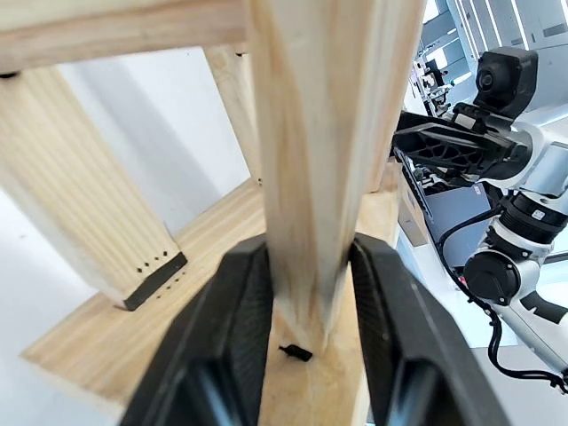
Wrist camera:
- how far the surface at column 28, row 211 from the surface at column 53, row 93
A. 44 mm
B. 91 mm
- A.
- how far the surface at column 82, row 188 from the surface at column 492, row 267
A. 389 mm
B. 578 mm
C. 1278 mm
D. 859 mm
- A.
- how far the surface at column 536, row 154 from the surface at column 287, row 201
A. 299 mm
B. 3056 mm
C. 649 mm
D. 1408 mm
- A.
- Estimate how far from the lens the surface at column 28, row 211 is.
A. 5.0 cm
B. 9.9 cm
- B.
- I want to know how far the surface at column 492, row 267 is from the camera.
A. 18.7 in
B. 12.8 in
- B.
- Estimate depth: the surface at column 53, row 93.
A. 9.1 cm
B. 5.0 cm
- A.
